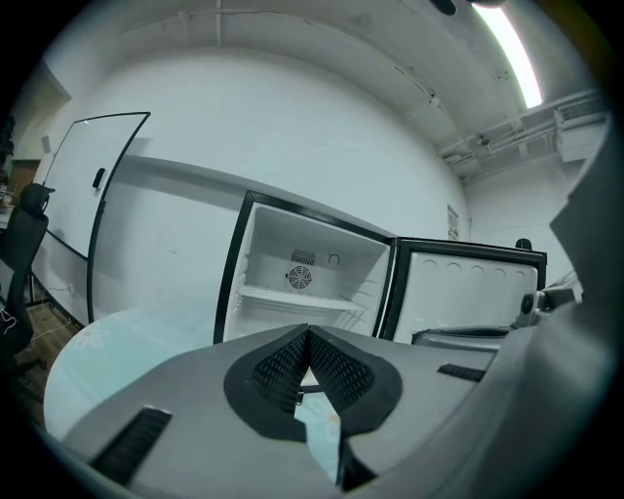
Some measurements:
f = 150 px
Question: Guess how far the point at column 247, row 174 is from the lens.
Answer: 715 mm

Question: Along the viewing direction, how far away is the point at column 421, row 219?
Answer: 1209 mm

Question: What's the camera depth reading for the point at column 182, row 226?
Answer: 706 mm

Question: which of the point at column 425, row 183 and the point at column 192, row 177 does the camera see from farther away
Answer: The point at column 425, row 183

